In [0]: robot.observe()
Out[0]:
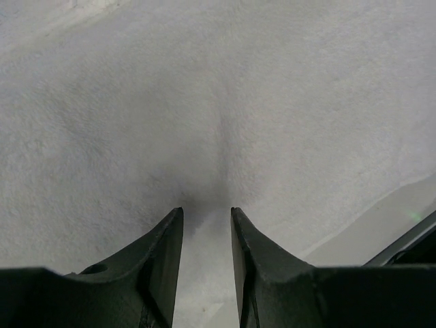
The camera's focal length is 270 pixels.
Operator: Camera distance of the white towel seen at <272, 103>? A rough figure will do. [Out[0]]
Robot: The white towel seen at <272, 103> sits 0.16 m from the camera.
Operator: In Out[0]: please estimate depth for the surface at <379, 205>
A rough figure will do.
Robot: Measured from the camera, the surface at <379, 205> is 0.24 m away.
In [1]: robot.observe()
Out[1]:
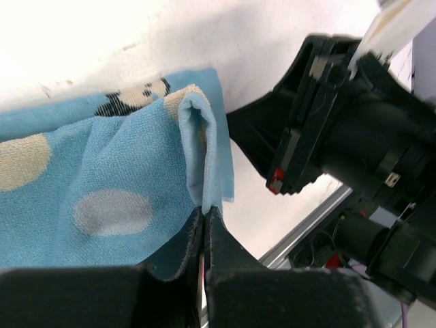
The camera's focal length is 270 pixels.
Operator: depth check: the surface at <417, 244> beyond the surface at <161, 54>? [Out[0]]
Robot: Yes.
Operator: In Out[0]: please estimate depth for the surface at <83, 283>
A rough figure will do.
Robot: Seen from the camera, the surface at <83, 283> lies at a depth of 0.04 m.
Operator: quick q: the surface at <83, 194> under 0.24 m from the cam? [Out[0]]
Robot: Yes.
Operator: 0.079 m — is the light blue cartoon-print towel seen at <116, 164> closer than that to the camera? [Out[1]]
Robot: No.
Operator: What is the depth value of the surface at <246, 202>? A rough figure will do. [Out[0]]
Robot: The distance between the lens and the surface at <246, 202> is 0.18 m.
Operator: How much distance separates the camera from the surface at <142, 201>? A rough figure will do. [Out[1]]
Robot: The surface at <142, 201> appears at a camera distance of 0.17 m.
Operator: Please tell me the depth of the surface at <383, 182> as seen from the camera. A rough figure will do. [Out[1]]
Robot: Measured from the camera, the surface at <383, 182> is 0.14 m away.
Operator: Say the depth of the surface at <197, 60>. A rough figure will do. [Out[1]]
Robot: The camera sees the surface at <197, 60> at a depth of 0.22 m.
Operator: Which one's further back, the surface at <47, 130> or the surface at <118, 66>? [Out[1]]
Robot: Between the surface at <118, 66> and the surface at <47, 130>, the one that lies farther from the camera is the surface at <118, 66>.
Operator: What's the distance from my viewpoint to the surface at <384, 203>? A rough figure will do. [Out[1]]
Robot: The distance between the lens and the surface at <384, 203> is 0.14 m.
